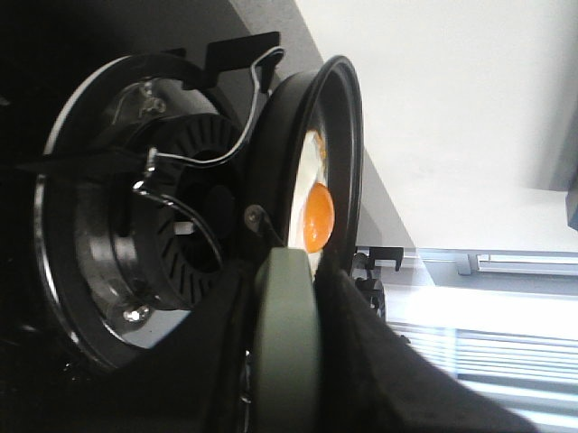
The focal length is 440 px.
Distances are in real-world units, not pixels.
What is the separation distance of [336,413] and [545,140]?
0.668 metres

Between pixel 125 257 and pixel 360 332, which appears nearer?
pixel 360 332

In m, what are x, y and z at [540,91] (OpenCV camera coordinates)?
(0.298, -0.127, 0.535)

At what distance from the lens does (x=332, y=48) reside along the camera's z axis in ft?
1.692

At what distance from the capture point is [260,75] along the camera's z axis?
0.843ft

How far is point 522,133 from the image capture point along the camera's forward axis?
62.6 cm

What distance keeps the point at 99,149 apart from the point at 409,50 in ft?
1.406

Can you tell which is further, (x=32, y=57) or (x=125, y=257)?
(x=125, y=257)

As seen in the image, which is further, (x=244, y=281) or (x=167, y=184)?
(x=167, y=184)

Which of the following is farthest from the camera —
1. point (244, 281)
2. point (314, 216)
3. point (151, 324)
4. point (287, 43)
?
point (287, 43)

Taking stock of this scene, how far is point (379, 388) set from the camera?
6.6cm

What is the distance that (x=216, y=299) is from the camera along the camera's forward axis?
0.096 m

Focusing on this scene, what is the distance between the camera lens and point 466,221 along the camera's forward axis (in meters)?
1.001

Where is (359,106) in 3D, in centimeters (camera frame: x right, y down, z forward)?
(4.9, -6.4, 31.1)

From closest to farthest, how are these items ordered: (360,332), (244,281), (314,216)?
1. (360,332)
2. (244,281)
3. (314,216)

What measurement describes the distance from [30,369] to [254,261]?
0.105 m

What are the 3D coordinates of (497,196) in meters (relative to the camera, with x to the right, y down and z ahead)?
(0.390, -0.004, 0.843)

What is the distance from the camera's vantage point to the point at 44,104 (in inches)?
7.78

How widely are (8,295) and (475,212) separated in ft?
2.989

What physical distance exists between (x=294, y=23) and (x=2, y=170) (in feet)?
1.160

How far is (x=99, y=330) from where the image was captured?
0.211 m

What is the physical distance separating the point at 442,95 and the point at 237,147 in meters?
0.407

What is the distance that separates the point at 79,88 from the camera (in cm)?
20.3
